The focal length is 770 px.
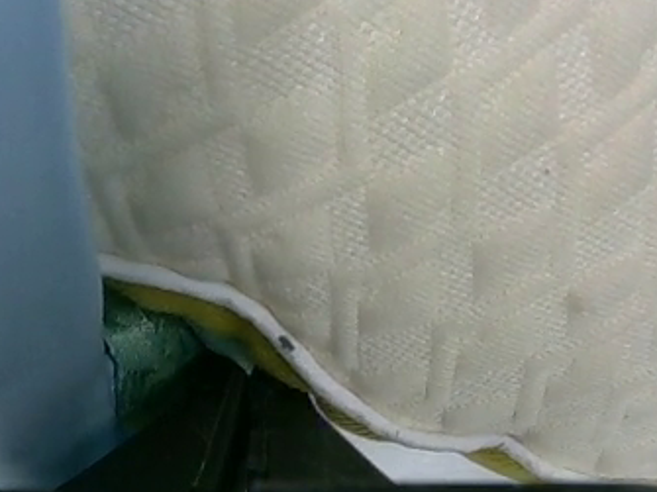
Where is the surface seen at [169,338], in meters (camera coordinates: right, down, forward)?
(-0.024, 0.014, 0.116)

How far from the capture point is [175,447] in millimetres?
92

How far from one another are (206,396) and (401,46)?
0.188ft

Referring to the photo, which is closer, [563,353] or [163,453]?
[163,453]

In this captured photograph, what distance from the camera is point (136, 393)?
0.372 feet

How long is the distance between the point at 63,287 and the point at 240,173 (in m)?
0.028

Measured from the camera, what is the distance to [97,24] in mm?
86

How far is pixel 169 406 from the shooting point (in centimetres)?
11.5

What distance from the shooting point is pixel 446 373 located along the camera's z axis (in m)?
0.120

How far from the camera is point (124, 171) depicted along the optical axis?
9.6 cm

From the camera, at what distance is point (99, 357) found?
0.107 meters

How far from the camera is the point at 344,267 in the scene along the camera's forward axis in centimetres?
10.5

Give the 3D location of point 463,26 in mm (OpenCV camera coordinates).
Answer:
(16, -27, 96)

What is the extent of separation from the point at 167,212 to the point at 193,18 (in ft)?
0.082

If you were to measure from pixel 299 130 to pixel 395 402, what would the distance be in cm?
4.8

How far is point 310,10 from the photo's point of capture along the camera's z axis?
8.9 centimetres

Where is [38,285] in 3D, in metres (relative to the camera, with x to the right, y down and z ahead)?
(-0.038, 0.005, 0.098)
